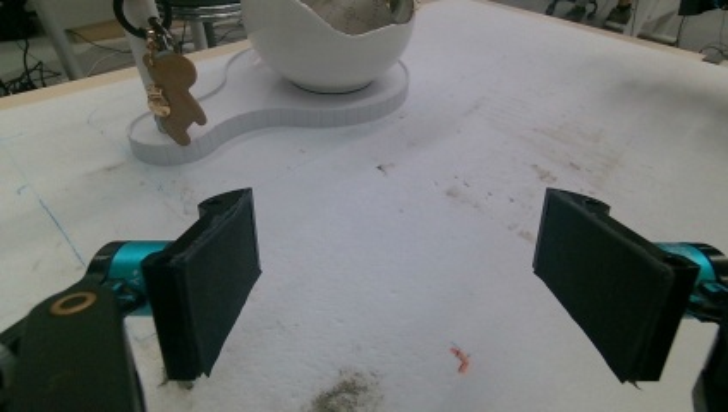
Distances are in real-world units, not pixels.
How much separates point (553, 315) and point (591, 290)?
0.362 ft

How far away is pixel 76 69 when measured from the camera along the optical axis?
1.468 metres

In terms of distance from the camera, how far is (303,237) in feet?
0.680

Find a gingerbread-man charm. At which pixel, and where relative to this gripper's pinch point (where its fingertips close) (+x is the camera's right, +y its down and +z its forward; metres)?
[175,98], offset (-0.124, -0.073, 0.111)

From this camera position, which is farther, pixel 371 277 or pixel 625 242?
pixel 371 277

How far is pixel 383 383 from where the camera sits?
5.92 inches

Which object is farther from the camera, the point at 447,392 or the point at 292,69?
the point at 292,69

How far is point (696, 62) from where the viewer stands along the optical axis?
0.482 m

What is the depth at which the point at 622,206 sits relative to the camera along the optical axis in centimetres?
24.6

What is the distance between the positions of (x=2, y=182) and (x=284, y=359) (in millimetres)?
214

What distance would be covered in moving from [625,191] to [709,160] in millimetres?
106

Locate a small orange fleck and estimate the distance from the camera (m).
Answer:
(461, 359), 0.160 m

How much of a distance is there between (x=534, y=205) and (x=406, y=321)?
0.126 meters

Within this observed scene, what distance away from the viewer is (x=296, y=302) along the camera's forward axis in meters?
0.176

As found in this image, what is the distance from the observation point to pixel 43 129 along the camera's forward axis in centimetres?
27.2

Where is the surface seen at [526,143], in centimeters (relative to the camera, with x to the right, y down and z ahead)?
(13.1, -5.1, 30.0)

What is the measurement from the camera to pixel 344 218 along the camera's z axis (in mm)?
221

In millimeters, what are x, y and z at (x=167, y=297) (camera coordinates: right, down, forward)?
(-36, 17, 67)

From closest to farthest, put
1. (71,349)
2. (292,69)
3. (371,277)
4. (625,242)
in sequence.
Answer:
(71,349) < (625,242) < (371,277) < (292,69)
